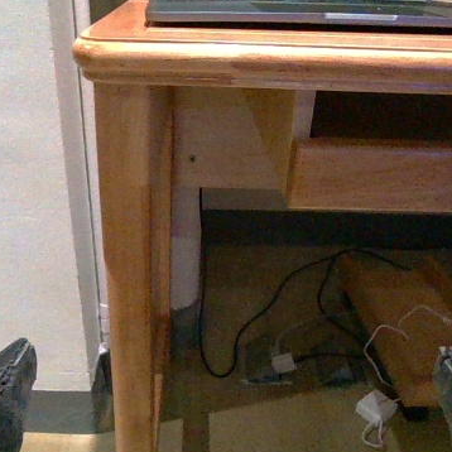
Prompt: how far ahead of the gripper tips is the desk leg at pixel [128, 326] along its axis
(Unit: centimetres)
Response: ~27.3 cm.

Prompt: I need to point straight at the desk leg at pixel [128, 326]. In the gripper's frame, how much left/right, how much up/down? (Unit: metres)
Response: Left 0.062 m, then down 0.203 m.

